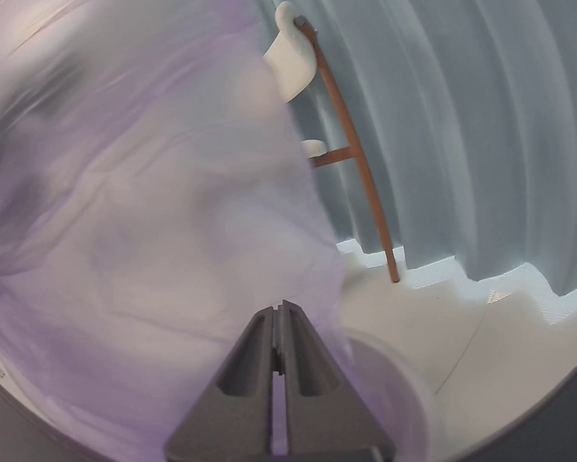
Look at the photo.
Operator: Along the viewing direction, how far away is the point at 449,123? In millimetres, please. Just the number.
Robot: 330
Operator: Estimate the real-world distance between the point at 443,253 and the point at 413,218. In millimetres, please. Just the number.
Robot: 141
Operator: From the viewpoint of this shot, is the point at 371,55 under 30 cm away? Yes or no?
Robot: no
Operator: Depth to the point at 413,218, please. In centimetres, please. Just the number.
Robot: 52
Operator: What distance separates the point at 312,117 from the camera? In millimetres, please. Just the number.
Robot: 709
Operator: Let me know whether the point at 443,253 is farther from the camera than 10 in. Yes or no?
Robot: yes
